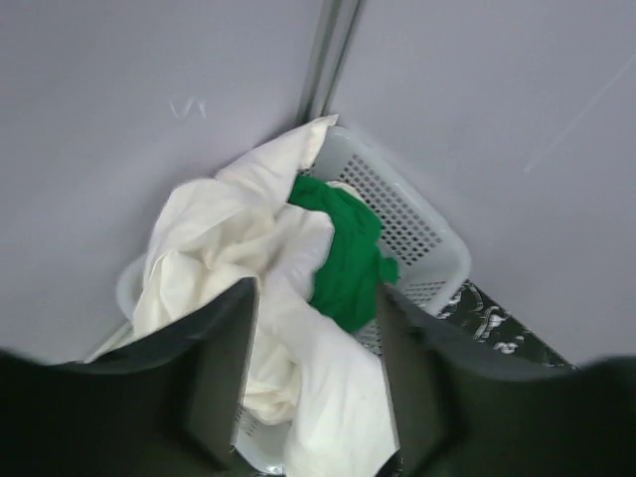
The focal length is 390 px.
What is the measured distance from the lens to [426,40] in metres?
0.347

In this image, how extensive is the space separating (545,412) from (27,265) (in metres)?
0.322

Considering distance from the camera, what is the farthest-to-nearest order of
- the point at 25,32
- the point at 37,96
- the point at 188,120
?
the point at 188,120 > the point at 37,96 > the point at 25,32

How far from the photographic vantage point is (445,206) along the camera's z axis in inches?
19.69

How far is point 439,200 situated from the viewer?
0.499 m

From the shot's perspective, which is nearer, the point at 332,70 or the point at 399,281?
the point at 332,70

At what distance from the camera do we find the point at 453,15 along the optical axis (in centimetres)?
31.5

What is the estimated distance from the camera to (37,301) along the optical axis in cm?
31.1

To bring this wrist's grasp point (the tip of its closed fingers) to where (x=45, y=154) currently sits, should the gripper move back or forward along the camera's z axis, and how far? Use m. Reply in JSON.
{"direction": "forward", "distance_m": 0.065}

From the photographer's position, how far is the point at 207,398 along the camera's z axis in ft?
0.300

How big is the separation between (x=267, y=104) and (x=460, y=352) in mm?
373

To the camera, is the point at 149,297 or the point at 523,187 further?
the point at 523,187

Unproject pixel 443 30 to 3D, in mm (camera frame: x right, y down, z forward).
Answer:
(107, -182, 330)

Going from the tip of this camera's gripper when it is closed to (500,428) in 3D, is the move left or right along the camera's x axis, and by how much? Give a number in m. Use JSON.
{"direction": "right", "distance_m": 0.028}

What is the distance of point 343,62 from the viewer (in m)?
0.423

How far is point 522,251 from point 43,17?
0.488 metres

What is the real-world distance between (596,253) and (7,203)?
1.642 ft

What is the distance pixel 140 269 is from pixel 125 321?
15.2 cm

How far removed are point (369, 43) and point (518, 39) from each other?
0.146 metres

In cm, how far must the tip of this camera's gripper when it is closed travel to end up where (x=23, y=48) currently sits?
16.3

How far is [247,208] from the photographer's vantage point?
1.333 feet

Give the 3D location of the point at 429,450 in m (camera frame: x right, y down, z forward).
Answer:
(0.024, 0.046, 0.084)

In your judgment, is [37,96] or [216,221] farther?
[216,221]

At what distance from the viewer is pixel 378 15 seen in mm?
359

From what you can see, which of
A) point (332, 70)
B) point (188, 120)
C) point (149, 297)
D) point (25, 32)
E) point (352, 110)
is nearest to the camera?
point (25, 32)

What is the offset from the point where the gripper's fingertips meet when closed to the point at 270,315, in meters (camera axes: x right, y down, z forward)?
(-0.044, 0.050, 0.220)

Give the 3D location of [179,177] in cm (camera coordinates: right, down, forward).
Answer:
(-13.1, -6.0, 36.0)
